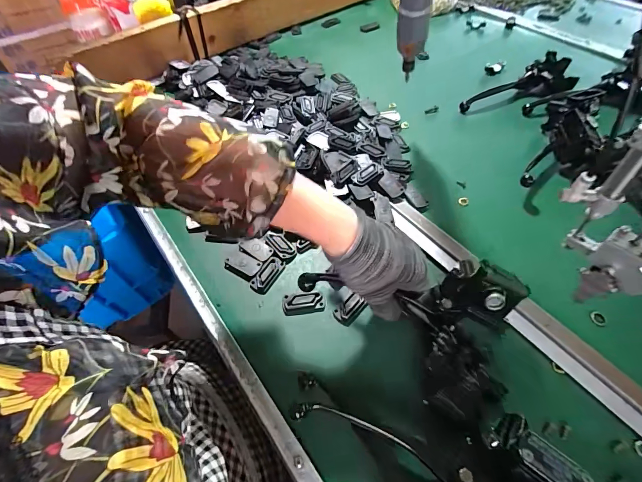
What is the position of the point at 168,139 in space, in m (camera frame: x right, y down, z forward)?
(-0.111, -0.074, 0.247)

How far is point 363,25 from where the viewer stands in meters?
0.800

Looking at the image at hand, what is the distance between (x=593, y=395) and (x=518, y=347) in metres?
0.074

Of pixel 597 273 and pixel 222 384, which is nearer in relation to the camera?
pixel 597 273

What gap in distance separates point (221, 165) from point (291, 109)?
389 mm

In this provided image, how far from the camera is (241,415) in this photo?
0.376 metres

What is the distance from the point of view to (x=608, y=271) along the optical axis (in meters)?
0.243

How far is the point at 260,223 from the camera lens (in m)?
0.275

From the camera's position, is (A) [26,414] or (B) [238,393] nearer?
(A) [26,414]

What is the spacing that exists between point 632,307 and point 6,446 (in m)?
0.533

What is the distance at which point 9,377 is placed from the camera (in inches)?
6.44

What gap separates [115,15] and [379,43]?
1.760 feet

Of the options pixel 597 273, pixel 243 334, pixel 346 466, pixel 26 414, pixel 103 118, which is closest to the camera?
pixel 26 414

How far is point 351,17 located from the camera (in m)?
0.843

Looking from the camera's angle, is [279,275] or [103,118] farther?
[279,275]

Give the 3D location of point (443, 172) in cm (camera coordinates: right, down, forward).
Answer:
(18.3, -10.2, 50.5)

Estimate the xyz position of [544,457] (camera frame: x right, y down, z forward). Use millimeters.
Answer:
(159, 154, 242)

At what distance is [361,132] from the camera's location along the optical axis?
556mm

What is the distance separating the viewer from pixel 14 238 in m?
0.178

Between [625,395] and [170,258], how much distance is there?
1.714 ft

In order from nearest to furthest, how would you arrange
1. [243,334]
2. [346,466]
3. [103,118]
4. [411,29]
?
1. [103,118]
2. [346,466]
3. [243,334]
4. [411,29]

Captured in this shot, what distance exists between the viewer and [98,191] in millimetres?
239

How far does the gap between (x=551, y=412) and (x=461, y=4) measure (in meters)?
0.919
